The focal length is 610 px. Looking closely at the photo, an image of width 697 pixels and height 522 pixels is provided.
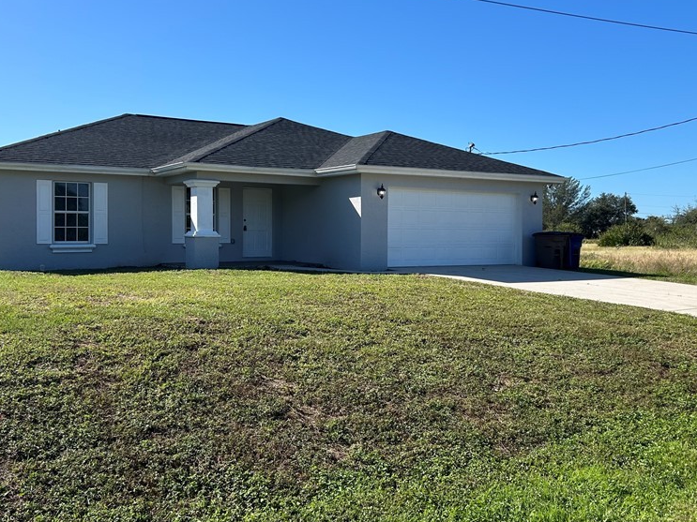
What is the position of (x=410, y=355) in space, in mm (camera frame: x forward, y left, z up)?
(6299, -635, -974)

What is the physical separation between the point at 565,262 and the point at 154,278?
35.1 ft

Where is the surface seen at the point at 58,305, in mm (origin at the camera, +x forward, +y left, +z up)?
(7092, 3431, -531)

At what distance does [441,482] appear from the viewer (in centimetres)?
428

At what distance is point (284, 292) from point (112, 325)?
9.85 ft

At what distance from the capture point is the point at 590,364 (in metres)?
6.60

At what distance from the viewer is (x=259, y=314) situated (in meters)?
7.16

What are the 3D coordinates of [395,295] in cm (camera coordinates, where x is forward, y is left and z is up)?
(909, -70, -51)

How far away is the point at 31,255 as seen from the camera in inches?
541

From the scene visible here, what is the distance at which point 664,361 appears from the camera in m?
6.88

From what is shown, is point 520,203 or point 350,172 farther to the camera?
point 520,203

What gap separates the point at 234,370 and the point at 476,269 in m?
10.3

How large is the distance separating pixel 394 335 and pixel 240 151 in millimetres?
9400

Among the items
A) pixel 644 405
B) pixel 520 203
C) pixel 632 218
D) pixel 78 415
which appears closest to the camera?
pixel 78 415

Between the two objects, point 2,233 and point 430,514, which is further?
point 2,233

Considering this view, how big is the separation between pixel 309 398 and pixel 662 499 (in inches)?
106

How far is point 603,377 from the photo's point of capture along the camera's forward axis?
6321mm

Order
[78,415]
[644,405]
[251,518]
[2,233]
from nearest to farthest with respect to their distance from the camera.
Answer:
[251,518] < [78,415] < [644,405] < [2,233]

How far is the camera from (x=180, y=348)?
5763 mm

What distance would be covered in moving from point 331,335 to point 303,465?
243 centimetres

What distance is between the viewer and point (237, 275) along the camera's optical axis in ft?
36.6

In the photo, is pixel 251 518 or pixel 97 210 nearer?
pixel 251 518

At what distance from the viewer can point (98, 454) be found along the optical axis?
4.07 m
